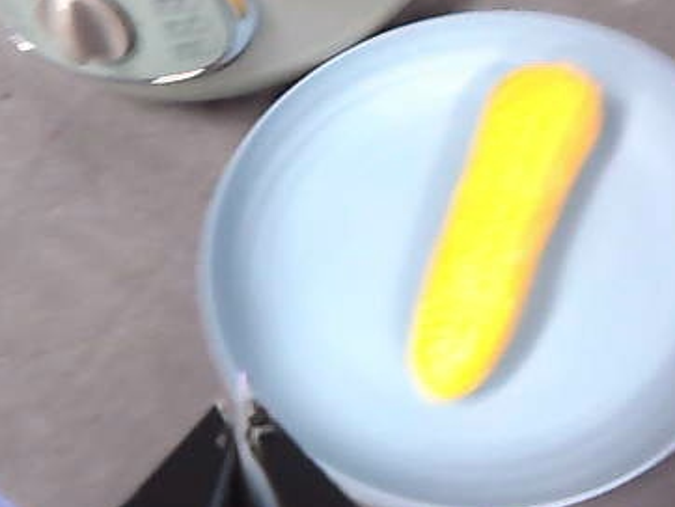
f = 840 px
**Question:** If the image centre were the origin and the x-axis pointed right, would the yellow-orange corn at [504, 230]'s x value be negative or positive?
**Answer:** positive

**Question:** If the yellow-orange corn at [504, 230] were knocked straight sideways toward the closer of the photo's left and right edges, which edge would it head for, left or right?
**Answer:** right

